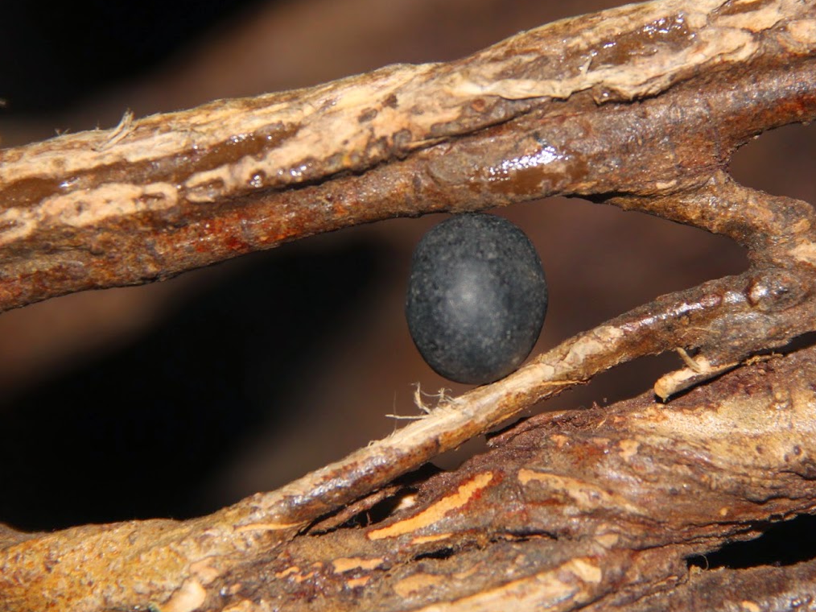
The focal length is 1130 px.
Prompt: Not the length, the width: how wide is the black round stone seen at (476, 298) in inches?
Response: 0.3 inches

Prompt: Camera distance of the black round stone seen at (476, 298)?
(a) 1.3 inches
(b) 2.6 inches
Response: (b) 2.6 inches

